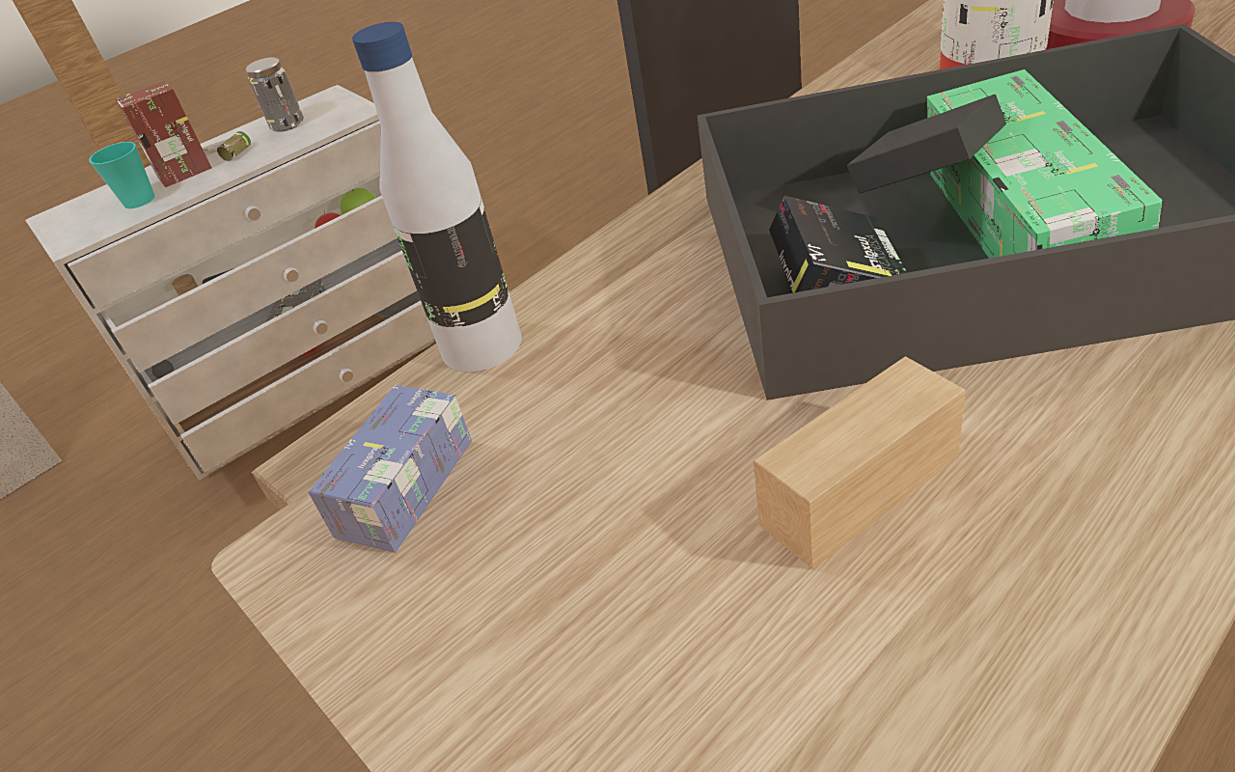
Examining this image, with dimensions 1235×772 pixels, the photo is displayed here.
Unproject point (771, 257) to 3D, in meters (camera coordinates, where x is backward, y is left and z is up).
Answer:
(-0.700, -0.116, 0.097)

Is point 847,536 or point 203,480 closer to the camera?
point 847,536

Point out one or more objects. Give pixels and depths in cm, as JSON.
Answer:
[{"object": "box", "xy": [928, 145], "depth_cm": 62.1}]

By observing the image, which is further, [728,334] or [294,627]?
[728,334]

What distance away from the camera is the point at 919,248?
67.8cm

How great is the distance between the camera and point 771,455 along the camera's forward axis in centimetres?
47.9

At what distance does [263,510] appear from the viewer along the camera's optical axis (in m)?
1.86

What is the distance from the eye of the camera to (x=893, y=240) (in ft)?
2.26

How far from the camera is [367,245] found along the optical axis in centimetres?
187.5

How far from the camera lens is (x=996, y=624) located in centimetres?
44.5

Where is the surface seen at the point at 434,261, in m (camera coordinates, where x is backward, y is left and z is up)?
(-0.599, 0.118, 0.080)

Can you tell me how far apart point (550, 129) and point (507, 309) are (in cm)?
244.2

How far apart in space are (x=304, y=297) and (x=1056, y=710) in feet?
5.78

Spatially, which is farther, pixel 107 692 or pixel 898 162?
pixel 107 692

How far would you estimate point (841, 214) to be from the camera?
65.8 cm

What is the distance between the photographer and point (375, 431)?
56.2 centimetres

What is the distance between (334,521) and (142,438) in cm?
180.5

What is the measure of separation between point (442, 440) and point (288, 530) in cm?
10.9
